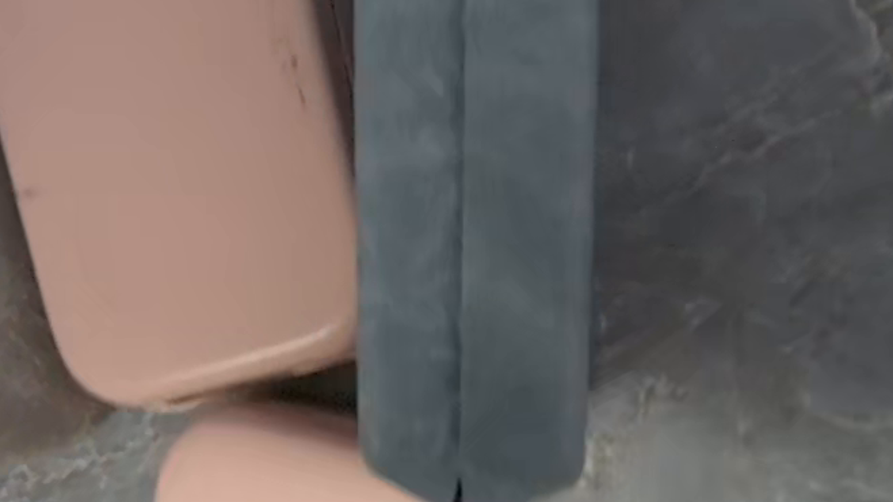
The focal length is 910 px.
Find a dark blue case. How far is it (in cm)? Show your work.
Location: (470, 52)
Edge pixels: (357, 49), (599, 53)
Apparent size = √((599 − 357)² + (53 − 49)²) = 242 px
Real size ≈ 3.3 cm
Distance = focal length × real size / apparent size = 910 × 3.3 / 242 = 12.4 cm
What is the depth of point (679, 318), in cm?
18.2
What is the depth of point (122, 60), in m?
0.17
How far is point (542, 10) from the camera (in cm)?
11.9
